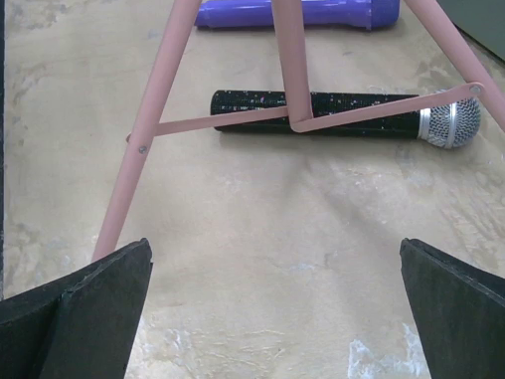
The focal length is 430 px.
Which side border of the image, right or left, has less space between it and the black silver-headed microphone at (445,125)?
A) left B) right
B) right

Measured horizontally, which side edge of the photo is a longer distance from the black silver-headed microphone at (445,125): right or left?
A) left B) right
A) left

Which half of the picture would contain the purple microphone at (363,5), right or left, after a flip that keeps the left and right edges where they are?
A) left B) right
B) right

